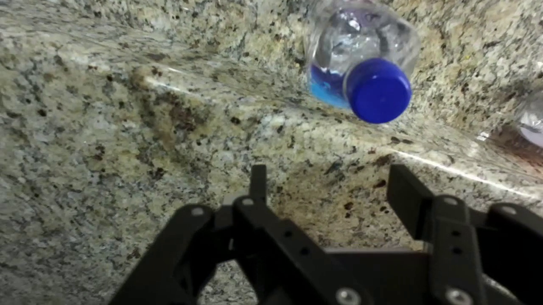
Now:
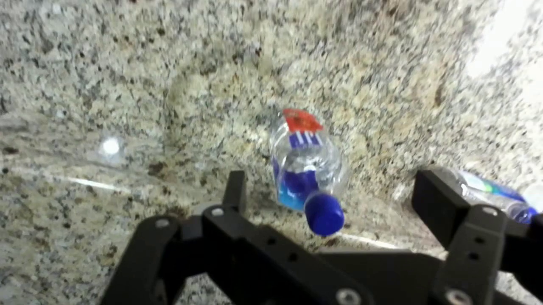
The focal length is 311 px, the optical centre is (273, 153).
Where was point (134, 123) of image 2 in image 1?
[136, 10]
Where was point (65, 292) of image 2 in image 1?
[58, 201]
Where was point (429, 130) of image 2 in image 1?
[541, 24]
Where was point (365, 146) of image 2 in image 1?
[439, 48]
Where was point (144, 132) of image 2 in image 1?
[149, 23]
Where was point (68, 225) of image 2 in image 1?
[43, 113]
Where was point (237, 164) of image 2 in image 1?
[263, 70]
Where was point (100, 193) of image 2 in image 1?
[72, 68]
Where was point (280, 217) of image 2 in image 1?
[310, 120]
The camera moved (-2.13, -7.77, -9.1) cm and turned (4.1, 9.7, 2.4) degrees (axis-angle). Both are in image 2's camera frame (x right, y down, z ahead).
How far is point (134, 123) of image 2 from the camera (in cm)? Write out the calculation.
In image 1: (136, 10)
Lens distortion: small
Without the rotation = (136, 10) rotated by (-4.1, -9.7, -2.4) degrees = (67, 31)
Disparity in y = 31 − 123 = -92 px
Pixels from centre = 31 − 153 = -122 px
Depth = (focal length × move down − pixels from centre × move ahead) ÷ disparity = (311 × (-7.77) − (-122) × (-9.1)) ÷ (-92) = (-2416.47 − 1110.2) ÷ (-92) = -3526.67 ÷ (-92) = 38.3 cm
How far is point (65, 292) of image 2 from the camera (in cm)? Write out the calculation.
In image 1: (58, 201)
Lens distortion: small
Without the rotation = (58, 201) rotated by (-4.1, -9.7, -2.4) degrees = (-33, 245)
Disparity in x = -33 − 65 = -98 px
Pixels from centre = -33 − 273 = -306 px
Depth = (focal length × move right − pixels from centre × move ahead) ÷ disparity = (311 × (-2.13) − (-306) × (-9.1)) ÷ (-98) = (-662.43 − 2784.6) ÷ (-98) = -3447.03 ÷ (-98) = 35.2 cm
